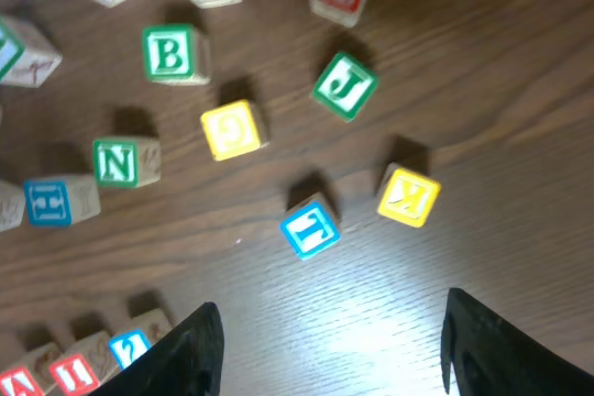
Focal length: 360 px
- The blue block at (310, 231) — how wide is it in reality? Reply in plain English.
- My estimate is 3.0cm.
- I'm about to grab the yellow cube at (408, 188). How wide is it? Reply in plain English.
- Around 3.3cm across.
- What's the distance from my viewpoint to the blue block at (310, 231)? Reply in plain English.
- 23.0cm, roughly.
